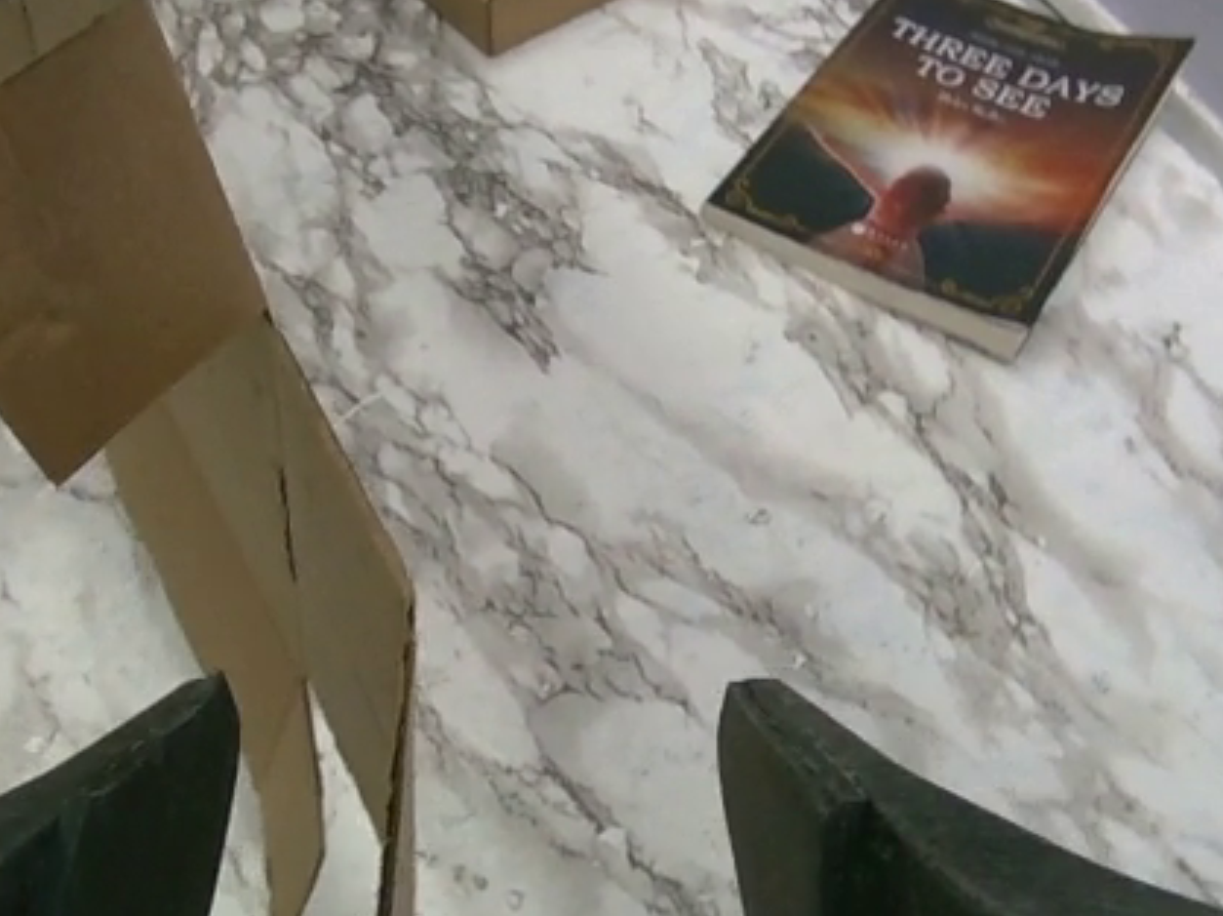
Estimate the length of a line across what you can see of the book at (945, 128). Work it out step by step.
True span ≈ 14.5 cm
Edges: (825, 65), (1099, 210)
Apparent span = sqrt((1099 - 825)^2 + (210 - 65)^2) = 310 px
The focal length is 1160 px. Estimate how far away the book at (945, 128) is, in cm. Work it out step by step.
Distance from the camera = focal length * true span / apparent span = 1160 * 14.5 / 310 = 54.3 cm
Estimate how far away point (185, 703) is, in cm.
13.2
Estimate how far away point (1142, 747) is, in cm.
38.5
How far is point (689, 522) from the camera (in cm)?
42.6
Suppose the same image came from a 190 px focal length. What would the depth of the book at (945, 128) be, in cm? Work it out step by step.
Distance from the camera = focal length * true span / apparent span = 190 * 14.5 / 310 = 8.9 cm
